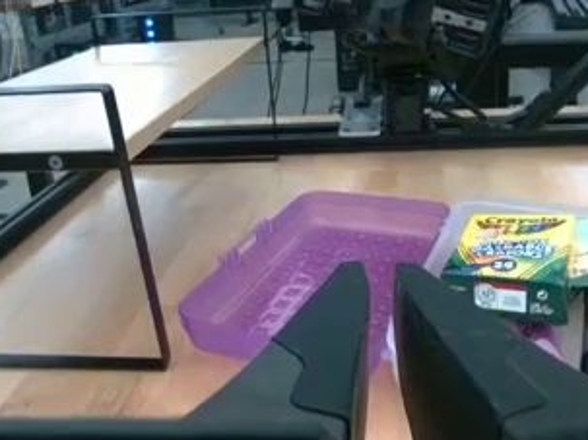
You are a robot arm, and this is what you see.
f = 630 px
**Question:** I'd like to know the distance between the spot at pixel (561, 229) and the spot at pixel (90, 408). Measure in mm.
**Answer:** 313 millimeters

**Question:** What distance is the spot at pixel (90, 408) from the camera at (mm)?
**Answer:** 370 millimeters

**Question:** Can you tell how far the spot at pixel (134, 307) is from the camera (mm)?
**Answer:** 466 millimeters

**Question:** Tell me if the spot at pixel (286, 289) is beyond 700 millimeters from the camera.
**Answer:** No

**Question:** Out of the spot at pixel (561, 229) and the spot at pixel (245, 138), which is closer in?
**Answer:** The spot at pixel (561, 229)

